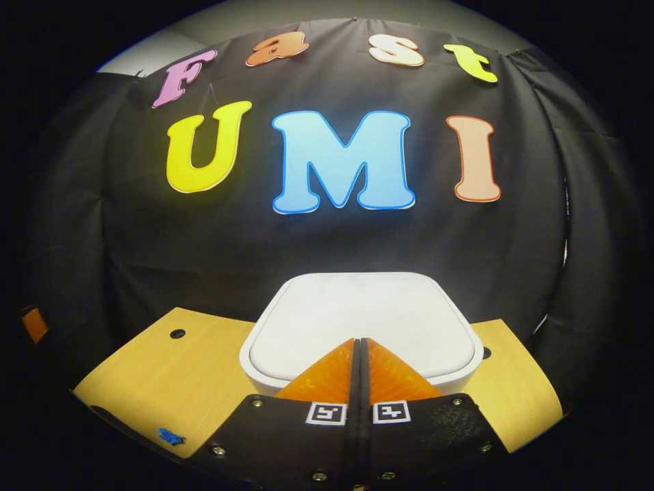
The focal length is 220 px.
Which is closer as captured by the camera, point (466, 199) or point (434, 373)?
point (434, 373)

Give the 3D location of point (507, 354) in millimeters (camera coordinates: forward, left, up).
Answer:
(344, -457, -331)

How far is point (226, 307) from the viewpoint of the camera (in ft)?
2.034

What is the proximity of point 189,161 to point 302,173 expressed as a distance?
1.144 ft

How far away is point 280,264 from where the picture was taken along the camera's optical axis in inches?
22.11

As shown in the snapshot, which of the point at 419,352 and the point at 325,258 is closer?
the point at 419,352

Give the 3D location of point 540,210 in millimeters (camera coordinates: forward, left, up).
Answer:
(433, -685, 143)

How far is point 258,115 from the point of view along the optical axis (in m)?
0.458

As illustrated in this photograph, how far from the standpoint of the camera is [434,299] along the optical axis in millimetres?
217

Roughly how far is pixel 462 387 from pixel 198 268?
27.28 inches

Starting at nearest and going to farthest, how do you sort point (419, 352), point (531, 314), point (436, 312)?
point (419, 352) < point (436, 312) < point (531, 314)

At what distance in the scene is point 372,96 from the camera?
0.428 metres

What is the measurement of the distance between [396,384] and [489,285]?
2.181 ft

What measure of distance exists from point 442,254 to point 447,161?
289 millimetres

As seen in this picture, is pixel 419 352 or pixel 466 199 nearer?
pixel 419 352

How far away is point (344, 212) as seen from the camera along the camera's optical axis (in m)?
0.509

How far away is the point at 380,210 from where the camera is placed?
0.501 m

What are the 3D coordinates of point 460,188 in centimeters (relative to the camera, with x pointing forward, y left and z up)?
(47.5, -34.6, 17.7)

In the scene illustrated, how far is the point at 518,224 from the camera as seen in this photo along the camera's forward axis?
47.0cm

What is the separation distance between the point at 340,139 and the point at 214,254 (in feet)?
1.585

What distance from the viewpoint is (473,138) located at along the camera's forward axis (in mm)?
429

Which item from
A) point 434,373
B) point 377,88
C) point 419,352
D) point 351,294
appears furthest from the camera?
point 377,88

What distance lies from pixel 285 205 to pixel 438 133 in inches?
17.76
